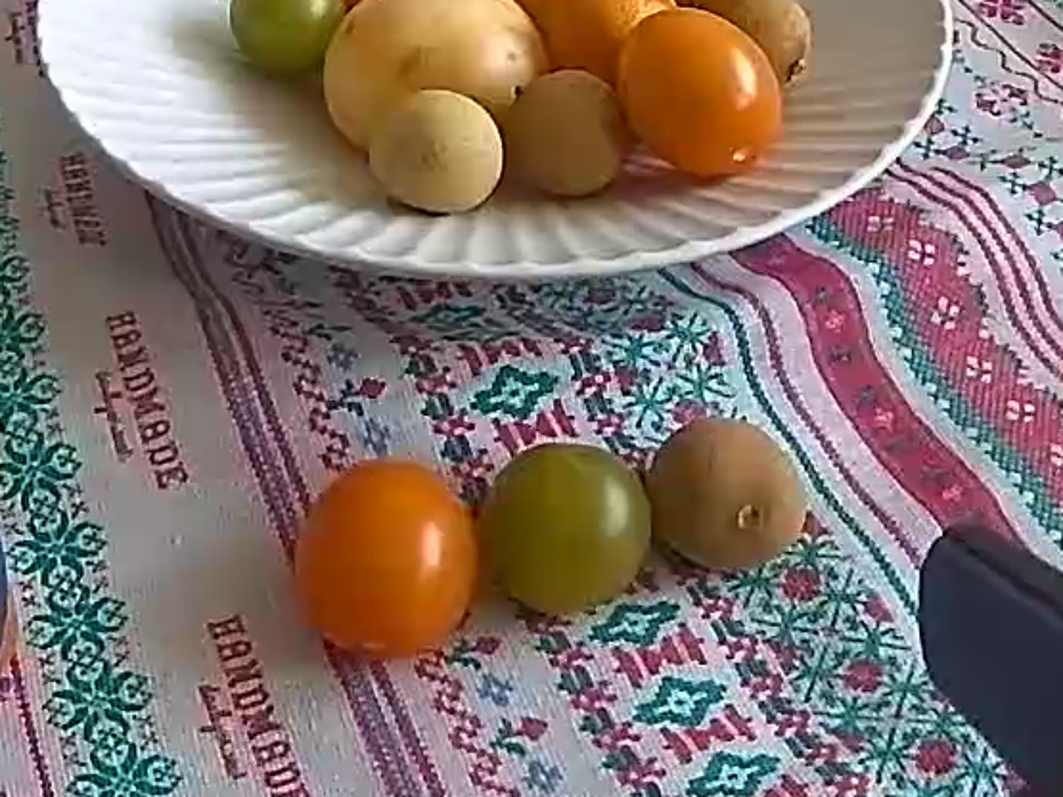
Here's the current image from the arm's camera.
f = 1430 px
If the orange tomato at (x=701, y=94) and the small round green tomato at (x=288, y=8) traded places in a tray, with the small round green tomato at (x=288, y=8) moving to where the orange tomato at (x=701, y=94) is, which way in the image would the small round green tomato at (x=288, y=8) move, left or right?
[1] right
[2] left
1
Suppose I mirror this picture across its vertical axis. Would the small round green tomato at (x=288, y=8) then appear on the right or left?
[1] left
[2] right
2
To tow the orange tomato at (x=701, y=94) toward the nearer side edge of the picture, do you pull it right?
[1] yes
[2] no
1
